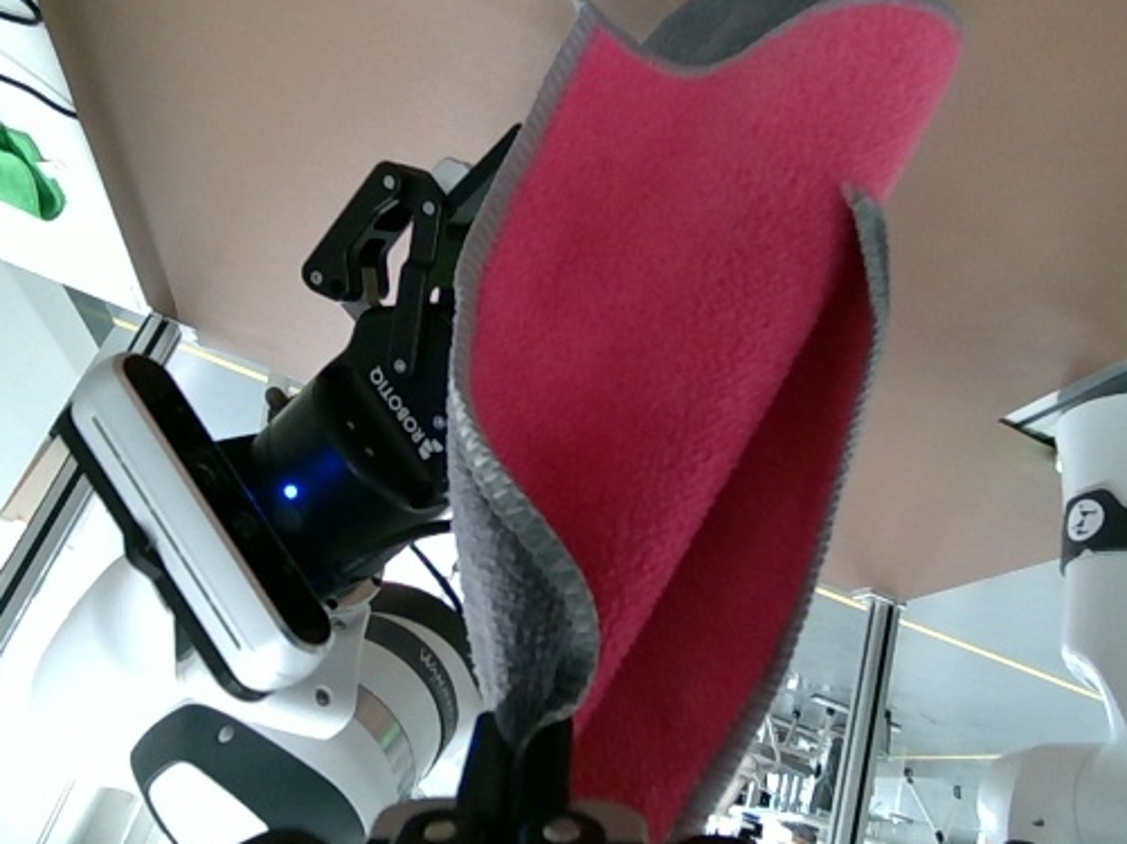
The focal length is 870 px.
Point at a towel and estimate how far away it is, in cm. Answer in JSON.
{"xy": [673, 275], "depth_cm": 18.9}
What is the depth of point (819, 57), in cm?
20.4
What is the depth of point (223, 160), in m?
0.821
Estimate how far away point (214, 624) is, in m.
0.304
